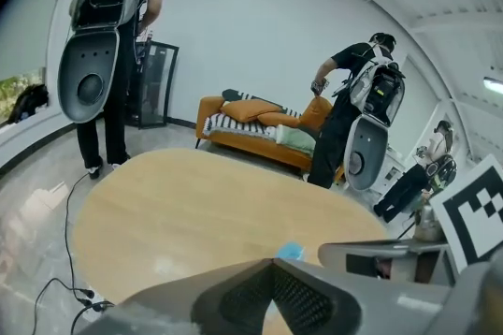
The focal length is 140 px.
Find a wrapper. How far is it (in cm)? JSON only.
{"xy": [290, 250], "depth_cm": 27.2}
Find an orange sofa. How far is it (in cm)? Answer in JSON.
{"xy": [264, 121], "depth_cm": 126.6}
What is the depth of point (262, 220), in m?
0.329
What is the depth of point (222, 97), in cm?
145.5
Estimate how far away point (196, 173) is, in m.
0.374
